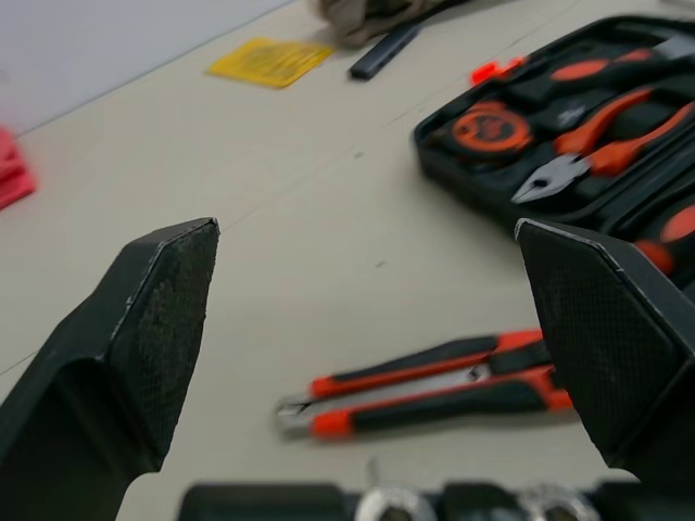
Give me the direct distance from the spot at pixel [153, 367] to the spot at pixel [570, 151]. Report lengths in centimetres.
27.6 centimetres
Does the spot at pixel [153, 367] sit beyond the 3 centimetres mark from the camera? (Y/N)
Y
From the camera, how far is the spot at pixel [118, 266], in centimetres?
6.7 centimetres
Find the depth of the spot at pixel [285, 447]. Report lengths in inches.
8.4 inches
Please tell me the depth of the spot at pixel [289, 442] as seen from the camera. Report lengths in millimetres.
216 millimetres
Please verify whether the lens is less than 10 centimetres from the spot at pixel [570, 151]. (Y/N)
N
